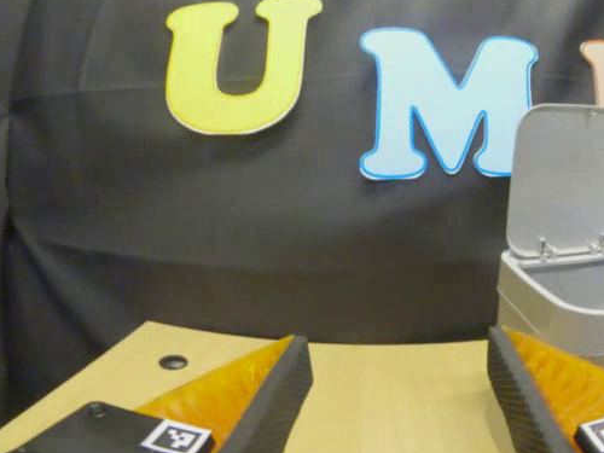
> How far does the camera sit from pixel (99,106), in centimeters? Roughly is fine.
84 cm
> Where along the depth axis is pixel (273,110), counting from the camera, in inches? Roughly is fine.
31 in
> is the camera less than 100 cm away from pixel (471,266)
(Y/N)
Y
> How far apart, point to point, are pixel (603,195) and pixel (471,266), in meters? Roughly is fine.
0.38 m
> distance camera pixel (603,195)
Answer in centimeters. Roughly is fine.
41 cm
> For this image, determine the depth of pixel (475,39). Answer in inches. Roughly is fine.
28 in
